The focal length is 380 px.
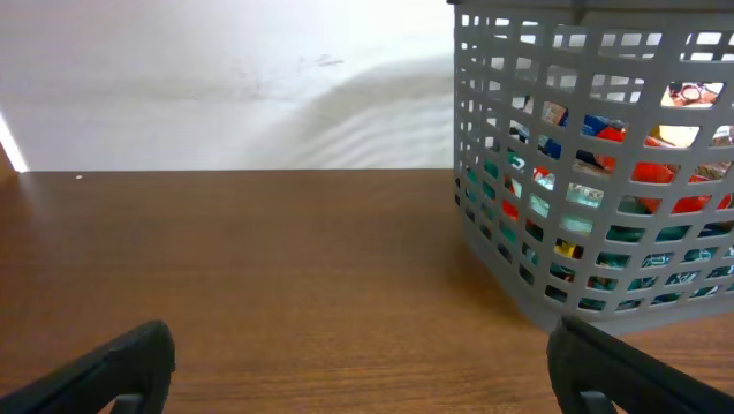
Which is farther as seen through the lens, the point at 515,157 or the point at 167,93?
the point at 167,93

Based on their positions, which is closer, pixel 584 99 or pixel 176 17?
pixel 584 99

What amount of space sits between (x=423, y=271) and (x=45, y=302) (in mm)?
371

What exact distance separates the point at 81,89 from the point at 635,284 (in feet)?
2.405

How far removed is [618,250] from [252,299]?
30.8cm

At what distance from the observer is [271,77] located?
560 millimetres

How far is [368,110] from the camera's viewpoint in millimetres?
588

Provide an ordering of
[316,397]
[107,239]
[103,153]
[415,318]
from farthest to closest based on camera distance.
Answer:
[103,153] > [107,239] > [415,318] > [316,397]

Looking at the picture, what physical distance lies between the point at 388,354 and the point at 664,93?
9.97 inches

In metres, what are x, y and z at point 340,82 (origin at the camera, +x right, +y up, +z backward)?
(-0.040, 0.188, -0.567)

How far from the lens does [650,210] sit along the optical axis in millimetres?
244

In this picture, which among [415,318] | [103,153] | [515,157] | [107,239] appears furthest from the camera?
[103,153]

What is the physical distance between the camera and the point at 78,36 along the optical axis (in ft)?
1.717

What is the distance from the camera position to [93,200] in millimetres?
534

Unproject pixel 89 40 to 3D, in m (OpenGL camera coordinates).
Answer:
(-0.393, 0.235, -0.526)

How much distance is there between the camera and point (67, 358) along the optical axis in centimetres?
30.0

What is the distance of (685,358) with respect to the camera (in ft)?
0.997

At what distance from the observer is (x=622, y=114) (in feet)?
0.671

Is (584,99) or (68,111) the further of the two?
(68,111)

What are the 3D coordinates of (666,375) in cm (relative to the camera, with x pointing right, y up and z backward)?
(5.5, -3.1, -6.7)

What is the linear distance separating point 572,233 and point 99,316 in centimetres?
40.4

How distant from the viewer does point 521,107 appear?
0.950ft

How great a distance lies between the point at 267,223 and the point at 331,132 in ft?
0.652
